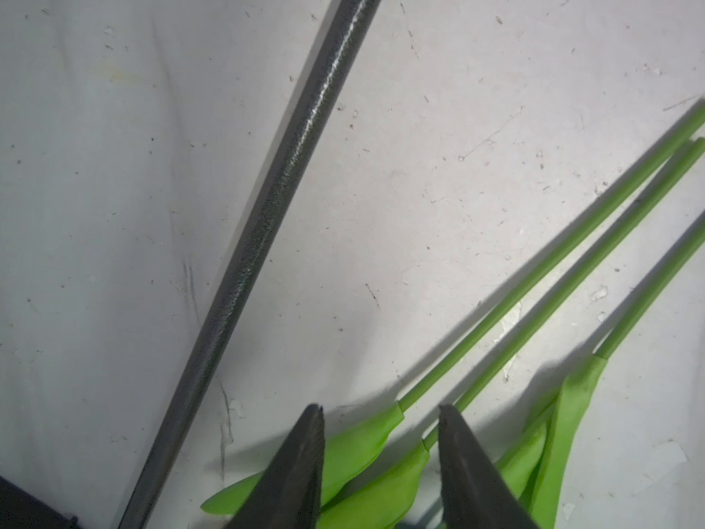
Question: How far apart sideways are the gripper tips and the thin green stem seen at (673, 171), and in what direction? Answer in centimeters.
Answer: 11.5 cm right

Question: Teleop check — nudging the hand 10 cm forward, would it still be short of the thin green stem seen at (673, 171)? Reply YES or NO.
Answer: NO

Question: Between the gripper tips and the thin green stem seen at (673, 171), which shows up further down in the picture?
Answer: the gripper tips

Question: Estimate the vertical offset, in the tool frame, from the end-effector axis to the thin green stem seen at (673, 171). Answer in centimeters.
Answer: 5.6 cm up

